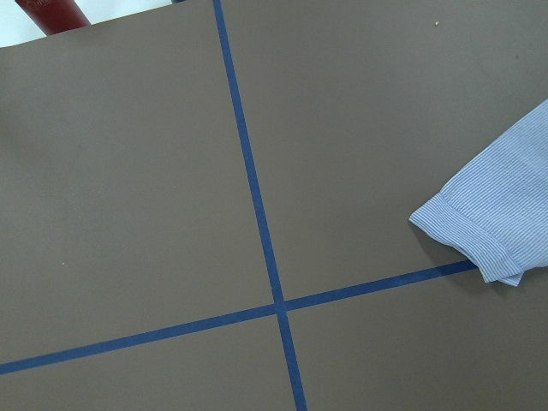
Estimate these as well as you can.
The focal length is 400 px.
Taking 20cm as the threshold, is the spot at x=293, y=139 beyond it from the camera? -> Yes
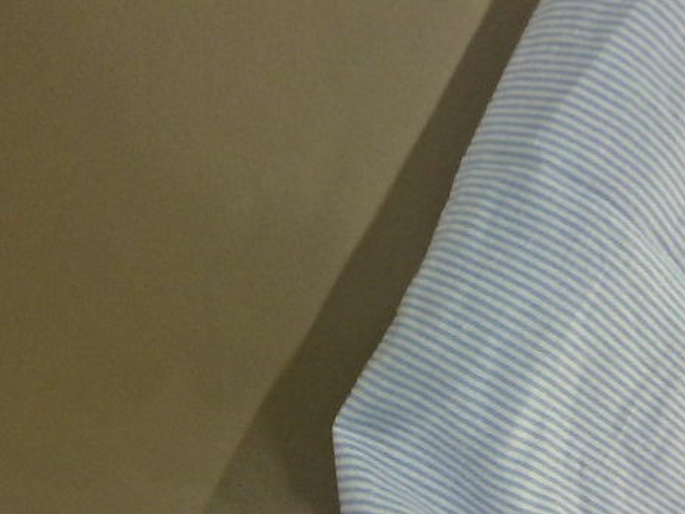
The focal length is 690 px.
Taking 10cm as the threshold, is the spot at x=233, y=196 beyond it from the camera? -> Yes
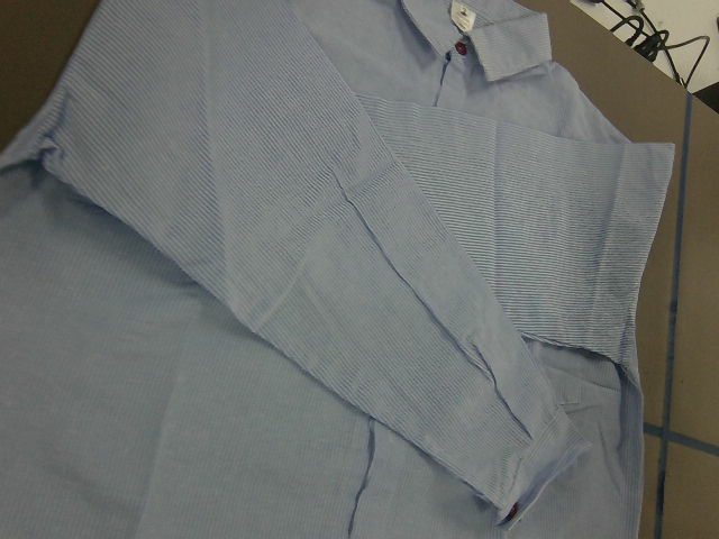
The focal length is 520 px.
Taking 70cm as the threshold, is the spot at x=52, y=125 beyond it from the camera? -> No
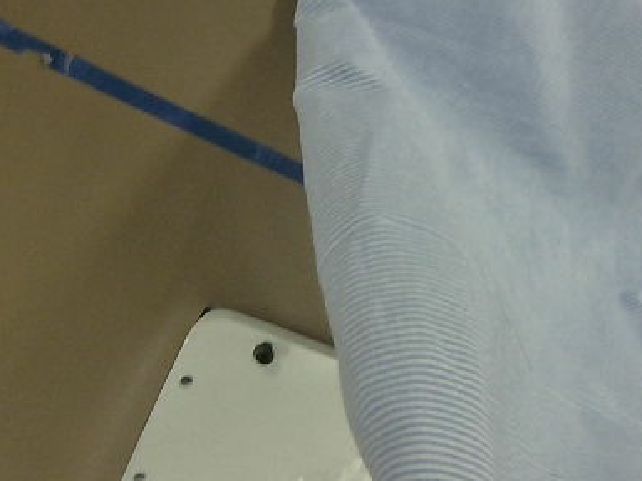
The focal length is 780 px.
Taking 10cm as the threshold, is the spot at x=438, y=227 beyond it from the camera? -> Yes
